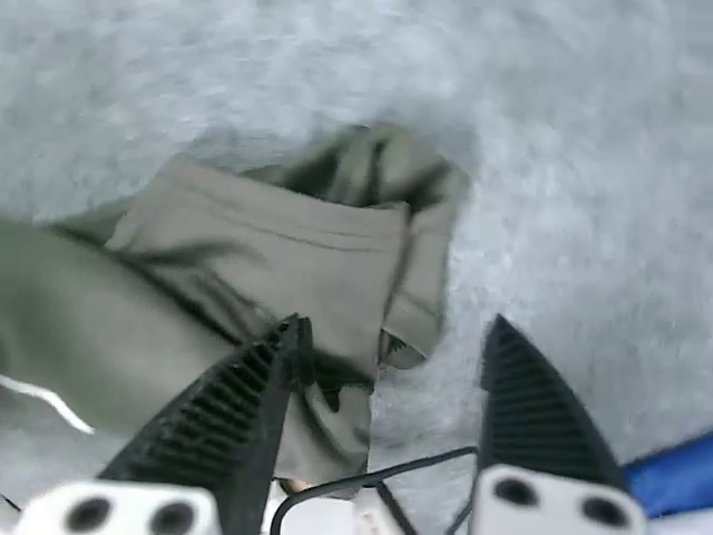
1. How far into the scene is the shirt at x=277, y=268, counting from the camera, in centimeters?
That's 21.5 cm.
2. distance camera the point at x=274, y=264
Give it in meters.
It's about 0.214 m away.
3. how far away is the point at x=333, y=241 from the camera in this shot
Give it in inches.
The camera is 8.1 in from the point at x=333, y=241.
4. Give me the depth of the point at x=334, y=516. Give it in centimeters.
It's about 27.3 cm away.
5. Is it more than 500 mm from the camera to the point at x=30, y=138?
No.
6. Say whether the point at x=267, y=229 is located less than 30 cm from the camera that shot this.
Yes.
